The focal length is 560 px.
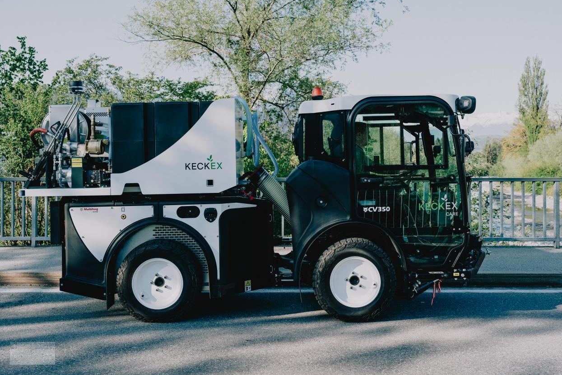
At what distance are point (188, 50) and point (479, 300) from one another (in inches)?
646

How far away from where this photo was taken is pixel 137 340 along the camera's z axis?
518 centimetres

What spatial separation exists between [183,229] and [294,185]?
123 cm

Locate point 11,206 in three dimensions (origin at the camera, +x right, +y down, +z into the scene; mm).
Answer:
(-4581, 327, 9606)

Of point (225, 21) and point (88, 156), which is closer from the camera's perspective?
point (88, 156)

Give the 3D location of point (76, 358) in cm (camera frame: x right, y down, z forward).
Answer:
(-170, 142, 469)

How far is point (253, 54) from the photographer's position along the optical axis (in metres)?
19.9

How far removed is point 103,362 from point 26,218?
1241cm

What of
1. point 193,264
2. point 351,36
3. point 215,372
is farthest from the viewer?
point 351,36

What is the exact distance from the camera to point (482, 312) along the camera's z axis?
241 inches

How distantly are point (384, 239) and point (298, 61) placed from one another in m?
13.9

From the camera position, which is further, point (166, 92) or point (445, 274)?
point (166, 92)

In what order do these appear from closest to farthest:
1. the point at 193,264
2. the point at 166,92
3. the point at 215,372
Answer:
the point at 215,372 → the point at 193,264 → the point at 166,92

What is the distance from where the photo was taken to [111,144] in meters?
5.71

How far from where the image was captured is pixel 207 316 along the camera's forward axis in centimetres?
602

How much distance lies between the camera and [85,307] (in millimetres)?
6444

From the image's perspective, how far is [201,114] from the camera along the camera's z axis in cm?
570

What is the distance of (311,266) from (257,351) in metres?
1.36

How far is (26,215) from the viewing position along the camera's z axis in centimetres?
1571

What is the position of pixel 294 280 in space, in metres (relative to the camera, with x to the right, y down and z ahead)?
(0.14, 0.97, 5.88)

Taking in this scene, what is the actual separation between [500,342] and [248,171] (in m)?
3.23

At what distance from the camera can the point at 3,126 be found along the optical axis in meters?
20.6

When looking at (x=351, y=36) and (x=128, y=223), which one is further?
(x=351, y=36)
